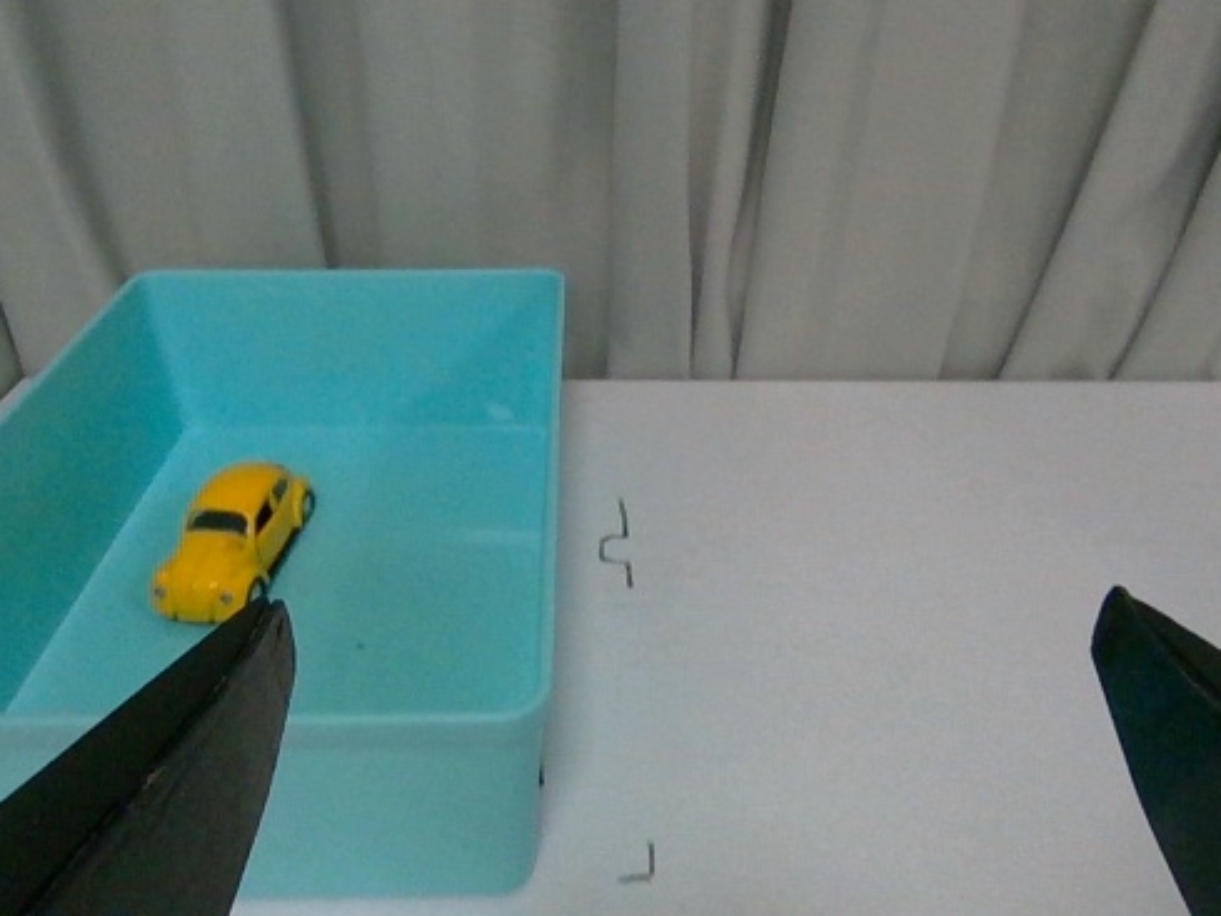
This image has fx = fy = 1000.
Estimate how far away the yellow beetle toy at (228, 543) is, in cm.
47.0
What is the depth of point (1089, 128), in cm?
55.5
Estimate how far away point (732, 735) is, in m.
0.411
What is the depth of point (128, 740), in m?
0.077
